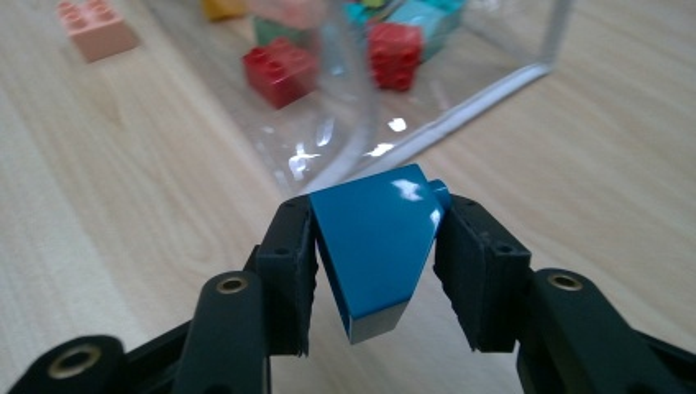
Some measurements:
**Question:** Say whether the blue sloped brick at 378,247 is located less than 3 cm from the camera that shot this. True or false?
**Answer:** false

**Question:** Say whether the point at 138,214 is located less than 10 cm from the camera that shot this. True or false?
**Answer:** false

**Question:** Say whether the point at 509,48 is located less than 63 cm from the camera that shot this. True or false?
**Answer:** true

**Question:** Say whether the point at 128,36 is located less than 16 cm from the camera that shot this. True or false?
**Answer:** false

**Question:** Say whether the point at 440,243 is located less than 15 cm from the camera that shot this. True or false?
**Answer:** true

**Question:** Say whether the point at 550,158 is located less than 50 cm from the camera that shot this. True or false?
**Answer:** true

